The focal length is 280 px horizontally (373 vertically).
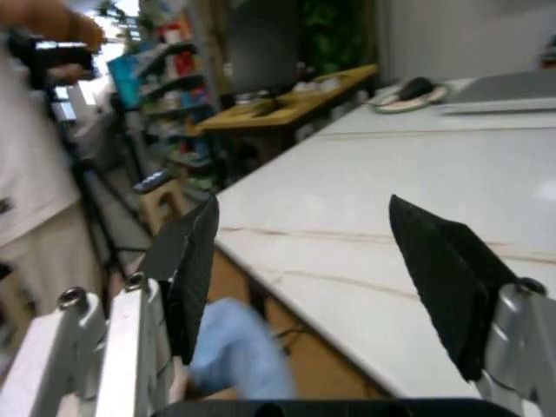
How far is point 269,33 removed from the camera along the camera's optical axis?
1.327m

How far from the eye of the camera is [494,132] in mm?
493

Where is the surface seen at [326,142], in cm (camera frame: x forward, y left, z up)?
(73.1, -12.9, 13.1)

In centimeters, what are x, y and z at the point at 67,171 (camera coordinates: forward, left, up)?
(96.3, 72.8, 10.0)

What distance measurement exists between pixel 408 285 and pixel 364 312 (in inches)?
2.10

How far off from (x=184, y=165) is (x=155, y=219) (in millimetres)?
805

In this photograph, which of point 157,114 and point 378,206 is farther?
point 157,114

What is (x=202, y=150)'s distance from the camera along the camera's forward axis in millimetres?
2753

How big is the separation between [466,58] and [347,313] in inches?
100.51

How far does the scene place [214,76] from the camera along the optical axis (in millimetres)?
2706

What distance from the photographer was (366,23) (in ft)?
8.154

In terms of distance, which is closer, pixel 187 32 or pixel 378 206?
pixel 378 206

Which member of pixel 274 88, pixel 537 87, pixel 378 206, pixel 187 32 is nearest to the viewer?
pixel 378 206

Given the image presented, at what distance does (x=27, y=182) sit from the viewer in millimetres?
864

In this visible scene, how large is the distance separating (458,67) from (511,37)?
35.2 centimetres

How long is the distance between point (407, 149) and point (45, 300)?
44.09 inches

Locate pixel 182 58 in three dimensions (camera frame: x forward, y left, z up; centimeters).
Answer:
(259.4, 87.8, 105.3)

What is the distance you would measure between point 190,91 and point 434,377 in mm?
2844

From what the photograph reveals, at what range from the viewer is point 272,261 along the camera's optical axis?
408 mm

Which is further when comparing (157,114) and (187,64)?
(157,114)

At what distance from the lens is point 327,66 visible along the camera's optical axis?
249.6 cm

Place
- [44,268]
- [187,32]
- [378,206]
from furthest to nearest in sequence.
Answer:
[187,32] → [44,268] → [378,206]

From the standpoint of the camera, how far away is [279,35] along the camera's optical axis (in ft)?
4.226
